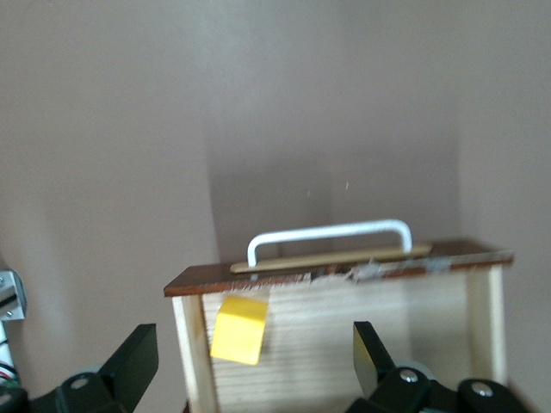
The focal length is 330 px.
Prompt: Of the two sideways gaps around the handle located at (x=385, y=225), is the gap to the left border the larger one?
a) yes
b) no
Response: a

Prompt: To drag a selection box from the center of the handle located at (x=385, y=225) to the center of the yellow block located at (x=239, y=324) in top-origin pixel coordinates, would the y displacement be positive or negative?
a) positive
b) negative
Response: a

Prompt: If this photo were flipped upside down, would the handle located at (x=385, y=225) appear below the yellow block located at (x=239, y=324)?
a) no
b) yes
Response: b

